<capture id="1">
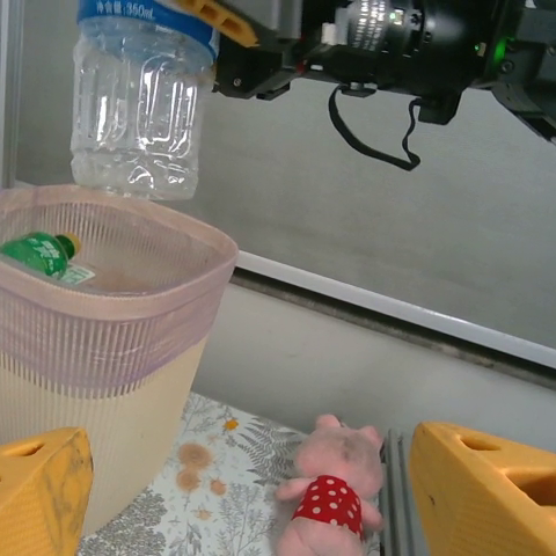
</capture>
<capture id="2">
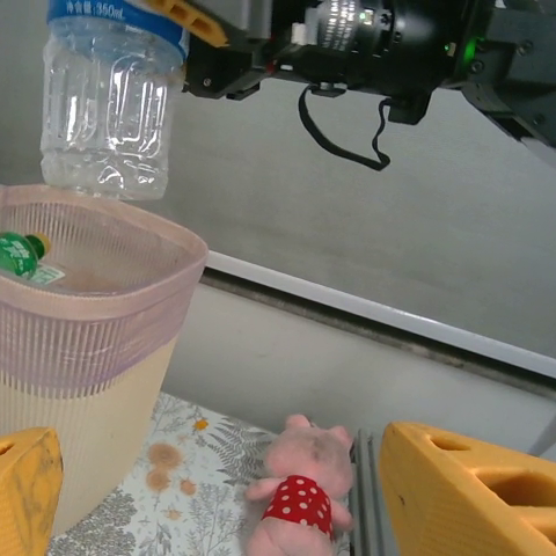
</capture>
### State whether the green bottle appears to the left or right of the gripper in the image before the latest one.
left

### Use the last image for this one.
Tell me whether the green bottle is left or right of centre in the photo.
left

